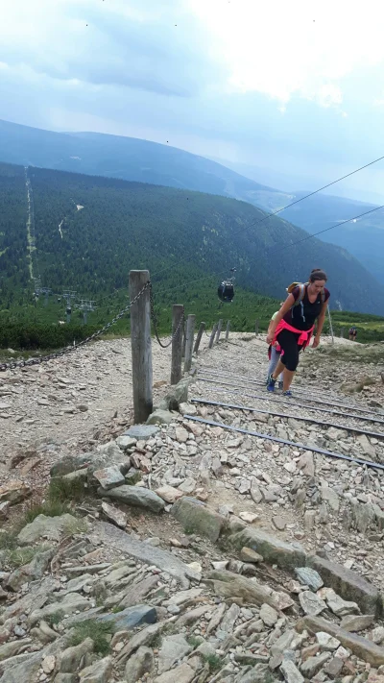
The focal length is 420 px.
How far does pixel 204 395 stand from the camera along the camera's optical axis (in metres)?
7.66

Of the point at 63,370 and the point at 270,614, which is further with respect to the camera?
the point at 63,370

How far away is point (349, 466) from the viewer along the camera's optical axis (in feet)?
19.0

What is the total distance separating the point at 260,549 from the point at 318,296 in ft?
16.1

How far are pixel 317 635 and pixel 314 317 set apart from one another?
225 inches

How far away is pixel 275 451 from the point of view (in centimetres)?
584

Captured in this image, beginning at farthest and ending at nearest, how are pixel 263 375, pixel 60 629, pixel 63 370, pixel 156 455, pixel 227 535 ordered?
pixel 263 375, pixel 63 370, pixel 156 455, pixel 227 535, pixel 60 629

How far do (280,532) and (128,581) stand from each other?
182cm

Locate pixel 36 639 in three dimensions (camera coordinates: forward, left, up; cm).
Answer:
(269, 100, -191)

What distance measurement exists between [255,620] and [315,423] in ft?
15.1

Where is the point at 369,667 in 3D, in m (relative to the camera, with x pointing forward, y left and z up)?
(2.62, -1.11, -2.03)

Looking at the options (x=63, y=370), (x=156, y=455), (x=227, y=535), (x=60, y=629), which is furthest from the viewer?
(x=63, y=370)

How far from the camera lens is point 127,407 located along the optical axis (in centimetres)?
934

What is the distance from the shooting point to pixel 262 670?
8.10 ft

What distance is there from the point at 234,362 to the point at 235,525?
15.6 metres

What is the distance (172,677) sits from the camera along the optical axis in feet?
7.80

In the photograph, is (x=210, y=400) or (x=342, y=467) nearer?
(x=342, y=467)

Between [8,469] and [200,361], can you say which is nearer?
[8,469]

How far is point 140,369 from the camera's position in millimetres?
6508

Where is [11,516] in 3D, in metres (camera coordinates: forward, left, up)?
(4.62, 2.00, -1.93)

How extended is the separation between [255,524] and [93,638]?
85.1 inches

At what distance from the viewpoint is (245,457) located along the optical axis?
557 centimetres

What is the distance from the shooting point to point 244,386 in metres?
9.78
